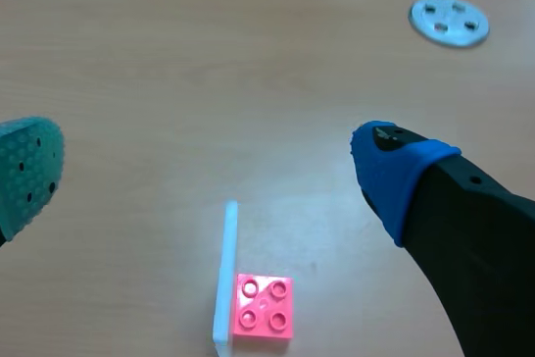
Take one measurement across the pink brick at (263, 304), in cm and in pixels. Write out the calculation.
Actual size ~ 3.1 cm
Opposite edges: (261, 337), (265, 276)
Apparent size = sqrt((265 - 261)**2 + (337 - 276)**2) = 61 px
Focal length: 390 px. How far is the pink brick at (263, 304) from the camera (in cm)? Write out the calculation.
Distance from the camera = focal length * actual size / apparent size = 390 * 3.1 / 61 = 19.8 cm
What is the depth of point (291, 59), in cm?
36.2
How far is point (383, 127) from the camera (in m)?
0.107
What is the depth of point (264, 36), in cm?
38.0
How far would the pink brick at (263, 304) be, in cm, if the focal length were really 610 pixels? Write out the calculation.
Distance from the camera = focal length * actual size / apparent size = 610 * 3.1 / 61 = 31.0 cm
